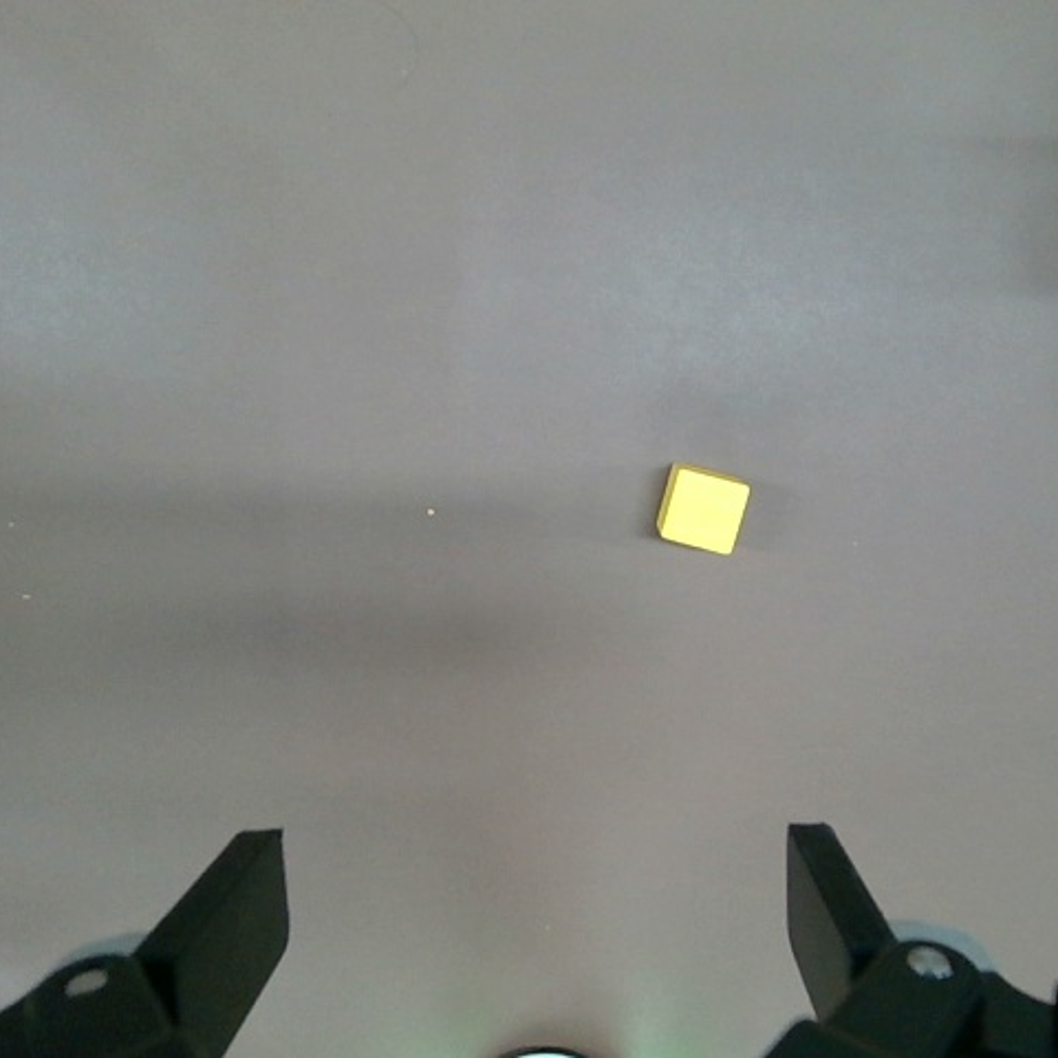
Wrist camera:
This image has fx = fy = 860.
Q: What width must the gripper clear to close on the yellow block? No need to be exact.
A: about 5 cm
